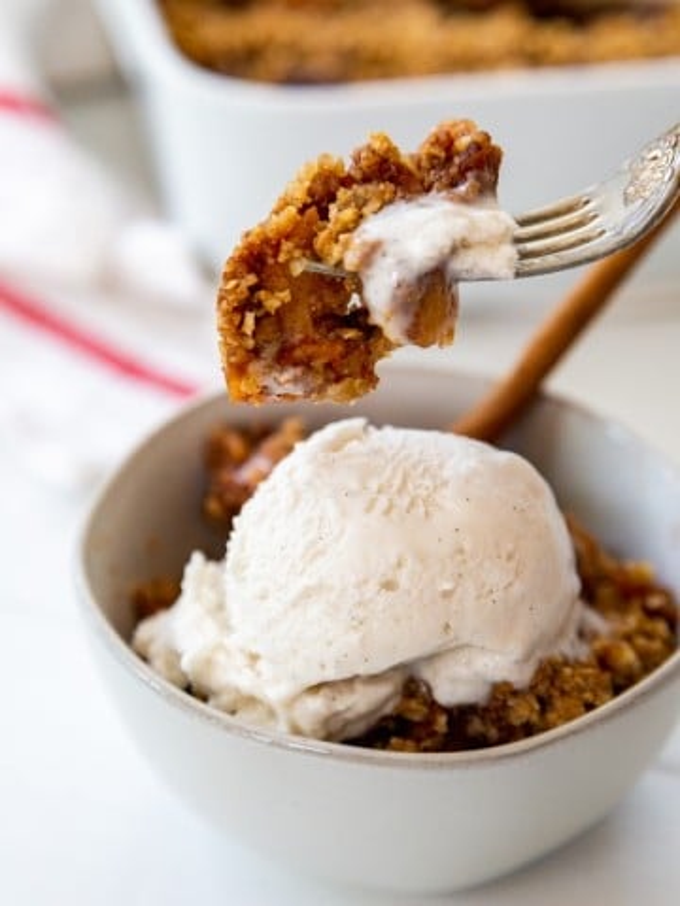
- the vanilla ice cream scoop z distance from camera (millimetres): 373
- the vanilla ice cream scoop end-to-end length (millimetres): 70
